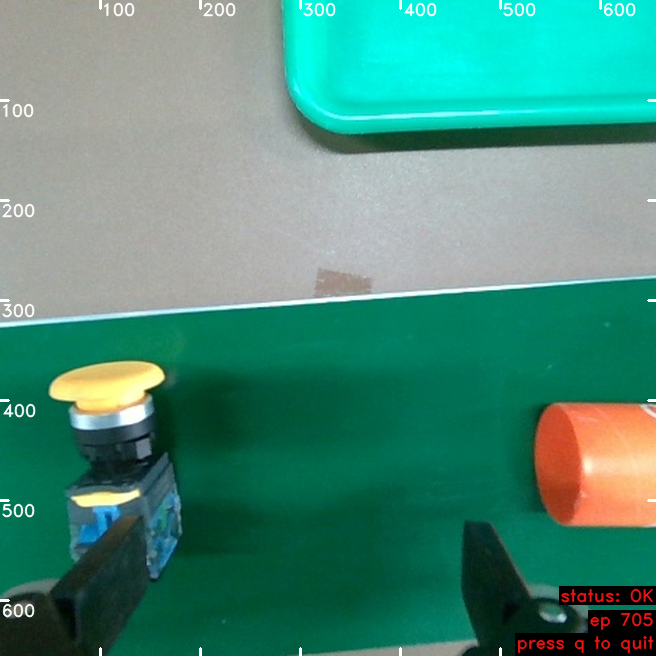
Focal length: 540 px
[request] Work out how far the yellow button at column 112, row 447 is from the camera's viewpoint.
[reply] ~18.8 cm.
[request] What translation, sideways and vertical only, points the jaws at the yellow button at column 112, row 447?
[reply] 7.1 cm to the left, 1.8 cm up.
